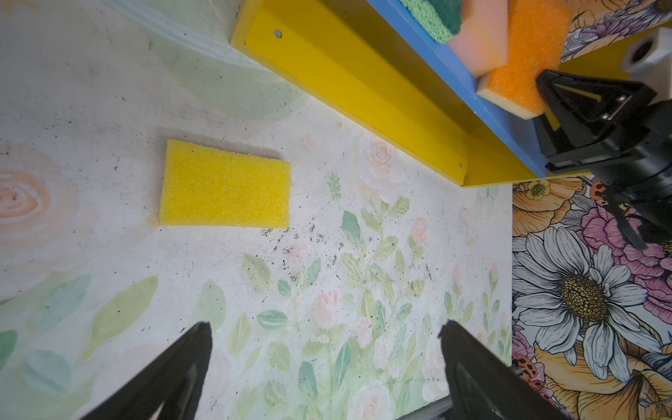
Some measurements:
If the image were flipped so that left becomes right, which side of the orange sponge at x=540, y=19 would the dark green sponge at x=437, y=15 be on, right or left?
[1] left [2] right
2
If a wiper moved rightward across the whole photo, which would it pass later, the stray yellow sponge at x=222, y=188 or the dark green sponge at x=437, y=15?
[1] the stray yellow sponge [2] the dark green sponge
2
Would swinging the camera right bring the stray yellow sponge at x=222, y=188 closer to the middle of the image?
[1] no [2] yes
1
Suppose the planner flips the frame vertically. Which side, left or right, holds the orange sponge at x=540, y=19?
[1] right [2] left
1
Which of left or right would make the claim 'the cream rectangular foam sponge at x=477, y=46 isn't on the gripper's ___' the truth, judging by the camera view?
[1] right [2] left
2
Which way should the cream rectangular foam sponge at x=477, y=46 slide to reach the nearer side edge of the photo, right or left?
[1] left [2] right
2
